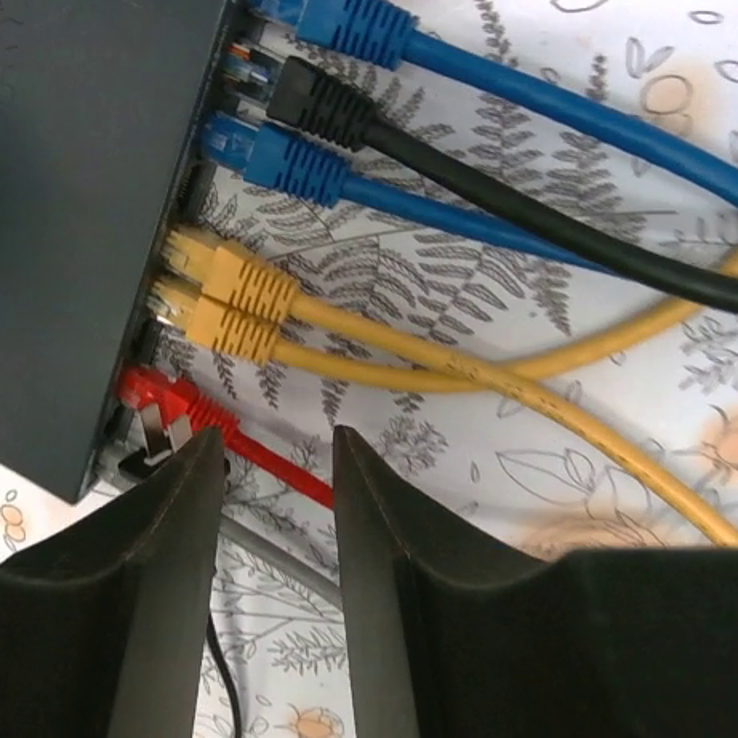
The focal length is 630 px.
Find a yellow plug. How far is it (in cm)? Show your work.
Pixel: (229, 274)
Edge pixels: (167, 246), (294, 299)
Size in pixels = sqrt((294 - 167)^2 + (299 - 246)^2) = 138 px
Physical size: about 3.3 cm
Distance = focal length * physical size / size in pixels = 630 * 3.3 / 138 = 15.1 cm
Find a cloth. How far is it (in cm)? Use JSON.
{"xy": [668, 45], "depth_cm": 12.6}
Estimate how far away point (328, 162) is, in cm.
13.7
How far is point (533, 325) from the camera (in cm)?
15.4
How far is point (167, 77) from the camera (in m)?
0.132
